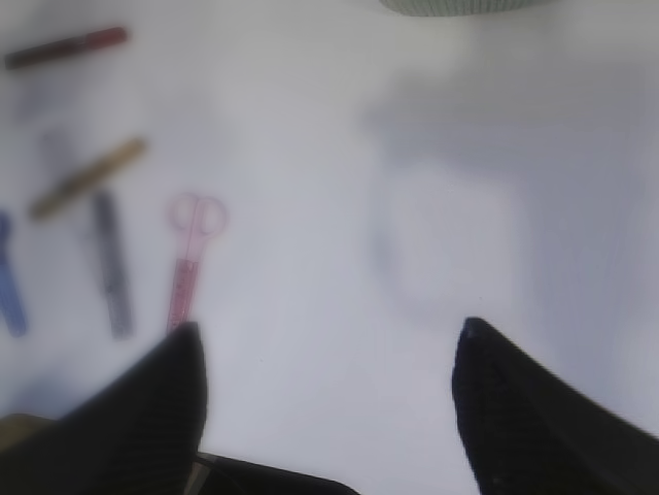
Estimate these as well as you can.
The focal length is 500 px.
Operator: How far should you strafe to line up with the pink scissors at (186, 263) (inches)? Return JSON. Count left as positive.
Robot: {"left_in": 4.4}
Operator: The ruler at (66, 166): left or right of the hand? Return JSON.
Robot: {"estimate": "left"}
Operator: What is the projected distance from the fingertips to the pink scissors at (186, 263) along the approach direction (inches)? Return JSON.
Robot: {"estimate_in": 10.9}
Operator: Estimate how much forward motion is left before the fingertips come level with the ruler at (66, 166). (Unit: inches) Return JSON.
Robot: {"estimate_in": 13.8}
